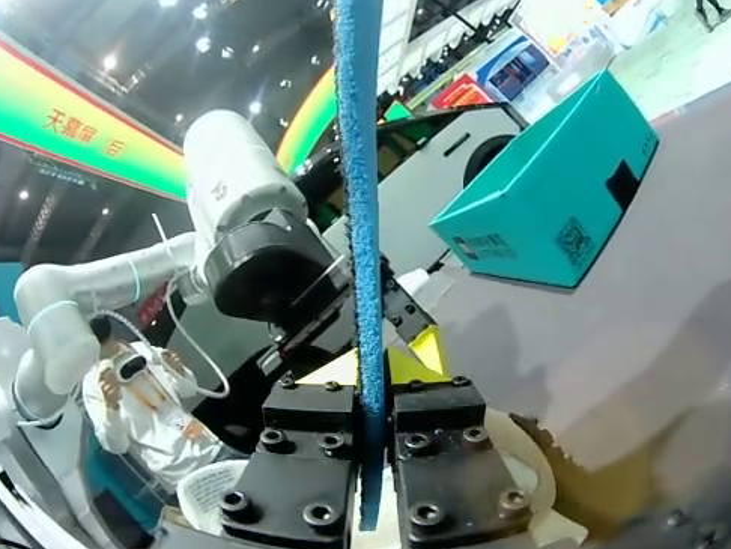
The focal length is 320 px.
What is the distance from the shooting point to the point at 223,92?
5312 millimetres

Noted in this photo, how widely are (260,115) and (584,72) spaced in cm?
698.8

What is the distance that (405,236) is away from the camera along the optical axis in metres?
2.592

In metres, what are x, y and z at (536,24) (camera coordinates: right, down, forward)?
(3.812, -5.395, 4.670)

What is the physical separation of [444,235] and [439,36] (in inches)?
330.56

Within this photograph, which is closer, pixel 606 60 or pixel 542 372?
pixel 542 372

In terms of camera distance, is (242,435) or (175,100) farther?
(175,100)

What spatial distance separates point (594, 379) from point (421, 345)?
145mm

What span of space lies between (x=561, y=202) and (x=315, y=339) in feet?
0.939

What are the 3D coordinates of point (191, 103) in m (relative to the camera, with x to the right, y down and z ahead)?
(-3.503, -3.270, 4.971)

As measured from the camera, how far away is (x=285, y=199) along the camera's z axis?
10.53 inches

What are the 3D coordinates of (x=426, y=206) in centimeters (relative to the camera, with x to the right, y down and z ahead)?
(50.6, -55.9, 257.7)

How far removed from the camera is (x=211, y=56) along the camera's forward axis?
14.518ft

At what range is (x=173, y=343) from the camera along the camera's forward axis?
2571 millimetres

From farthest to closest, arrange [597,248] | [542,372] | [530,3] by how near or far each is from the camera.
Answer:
[530,3]
[597,248]
[542,372]

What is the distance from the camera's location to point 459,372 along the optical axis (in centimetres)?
38.2

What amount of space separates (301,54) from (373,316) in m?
7.660

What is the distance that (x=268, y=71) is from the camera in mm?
5605

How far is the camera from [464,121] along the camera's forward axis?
2546 mm

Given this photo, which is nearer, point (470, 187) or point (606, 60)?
point (470, 187)

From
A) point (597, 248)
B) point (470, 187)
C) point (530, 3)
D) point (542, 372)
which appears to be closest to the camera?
point (542, 372)

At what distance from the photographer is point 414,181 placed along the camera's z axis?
8.413 ft

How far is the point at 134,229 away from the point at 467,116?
6.885 m
